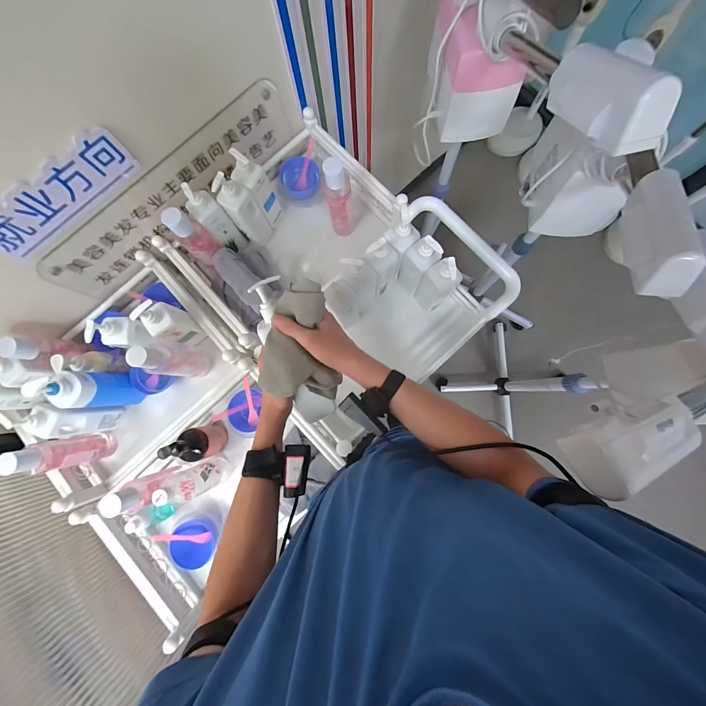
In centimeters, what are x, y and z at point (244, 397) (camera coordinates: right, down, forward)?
(-25.6, 10.4, 73.7)

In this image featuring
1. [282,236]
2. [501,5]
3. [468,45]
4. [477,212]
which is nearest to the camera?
[501,5]

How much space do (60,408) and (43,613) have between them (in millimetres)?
990

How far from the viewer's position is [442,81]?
0.633m

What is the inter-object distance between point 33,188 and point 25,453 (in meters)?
0.472

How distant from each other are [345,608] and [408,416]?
9.09 inches

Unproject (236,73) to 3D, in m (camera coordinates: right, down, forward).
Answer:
(-0.220, -0.531, 0.591)

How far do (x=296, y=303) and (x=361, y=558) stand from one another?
0.972ft

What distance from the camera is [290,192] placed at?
79.7 cm

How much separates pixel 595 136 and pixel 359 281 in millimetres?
390

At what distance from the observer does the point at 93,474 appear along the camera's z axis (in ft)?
2.484

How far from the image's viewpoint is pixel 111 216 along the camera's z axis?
24.23 inches

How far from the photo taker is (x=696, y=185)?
3.874 ft

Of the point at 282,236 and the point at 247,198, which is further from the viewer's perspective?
the point at 282,236

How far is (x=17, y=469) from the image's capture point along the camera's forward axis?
574mm

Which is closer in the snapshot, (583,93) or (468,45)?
(583,93)

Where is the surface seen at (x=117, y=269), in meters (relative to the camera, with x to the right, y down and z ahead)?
(-0.532, -0.188, 0.704)

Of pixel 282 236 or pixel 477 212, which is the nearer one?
pixel 282 236

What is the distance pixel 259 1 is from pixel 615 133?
0.597 metres

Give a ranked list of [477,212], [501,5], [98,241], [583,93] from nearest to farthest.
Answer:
1. [583,93]
2. [501,5]
3. [98,241]
4. [477,212]

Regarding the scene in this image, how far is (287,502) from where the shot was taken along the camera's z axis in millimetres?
694

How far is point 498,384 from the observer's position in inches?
51.90

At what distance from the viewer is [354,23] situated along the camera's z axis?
25.59 inches
